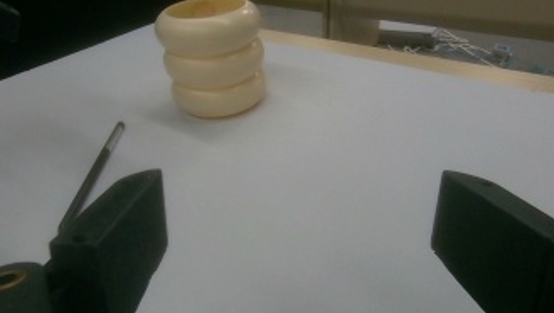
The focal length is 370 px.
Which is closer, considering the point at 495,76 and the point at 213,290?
the point at 213,290

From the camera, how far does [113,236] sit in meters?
0.069

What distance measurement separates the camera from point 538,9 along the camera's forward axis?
135.1 cm

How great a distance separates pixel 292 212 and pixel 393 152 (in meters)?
0.108

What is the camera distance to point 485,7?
1.416 m

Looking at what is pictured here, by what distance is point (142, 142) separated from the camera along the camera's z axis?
34.6 cm

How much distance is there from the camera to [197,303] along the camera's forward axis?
8.13 inches

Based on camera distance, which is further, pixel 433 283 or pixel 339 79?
pixel 339 79

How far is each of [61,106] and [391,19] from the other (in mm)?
1437

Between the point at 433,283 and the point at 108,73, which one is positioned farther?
the point at 108,73

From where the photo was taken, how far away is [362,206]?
0.261 m

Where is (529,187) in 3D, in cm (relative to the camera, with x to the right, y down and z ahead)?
(18.1, 2.2, 26.6)

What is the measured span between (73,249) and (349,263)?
185 mm

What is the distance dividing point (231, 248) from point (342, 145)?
140 millimetres

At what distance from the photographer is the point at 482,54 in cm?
198.8

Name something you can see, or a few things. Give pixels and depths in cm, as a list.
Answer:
- pen (90, 175): 30.2 cm

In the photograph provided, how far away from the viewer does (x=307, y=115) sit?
14.46 inches

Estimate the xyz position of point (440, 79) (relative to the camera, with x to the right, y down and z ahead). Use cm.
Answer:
(18.0, -8.4, 41.1)
